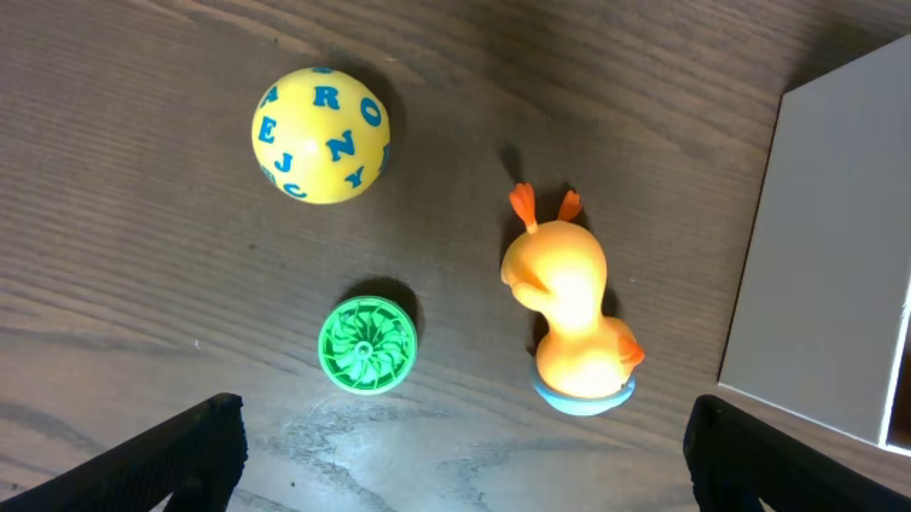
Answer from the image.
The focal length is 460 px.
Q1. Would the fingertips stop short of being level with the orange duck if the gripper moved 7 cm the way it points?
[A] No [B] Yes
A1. B

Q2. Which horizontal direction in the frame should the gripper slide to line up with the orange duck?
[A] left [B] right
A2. B

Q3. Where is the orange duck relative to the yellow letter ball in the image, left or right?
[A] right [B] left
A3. A

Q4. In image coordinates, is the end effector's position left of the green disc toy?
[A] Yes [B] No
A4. B

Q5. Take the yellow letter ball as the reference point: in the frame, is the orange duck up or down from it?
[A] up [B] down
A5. B

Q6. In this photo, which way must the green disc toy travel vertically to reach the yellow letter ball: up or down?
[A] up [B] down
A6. A

